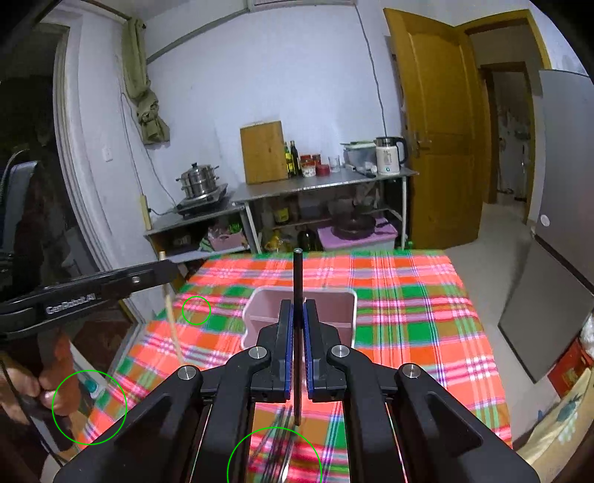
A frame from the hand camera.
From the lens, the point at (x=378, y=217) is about 5.3 ft away.
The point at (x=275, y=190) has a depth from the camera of 4.5 ft.
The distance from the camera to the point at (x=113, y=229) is 3.4 ft.
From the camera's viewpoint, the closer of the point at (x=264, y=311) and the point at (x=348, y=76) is the point at (x=264, y=311).
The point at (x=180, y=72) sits 4.0 ft from the camera.
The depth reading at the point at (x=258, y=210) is 5.4 ft.
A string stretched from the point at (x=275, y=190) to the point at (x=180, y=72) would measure 4.2 ft.
